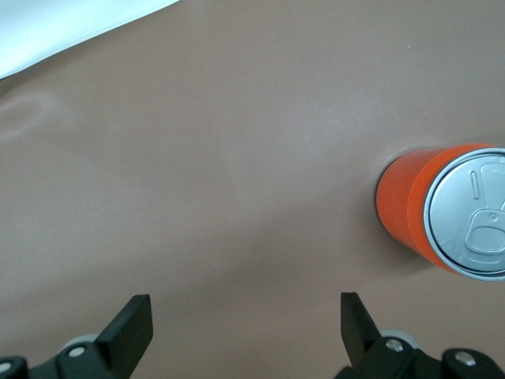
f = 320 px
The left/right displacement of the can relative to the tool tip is 24.6 cm to the right.
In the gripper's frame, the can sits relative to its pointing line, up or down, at 0.4 cm up.
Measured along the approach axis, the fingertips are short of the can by 23.3 cm.
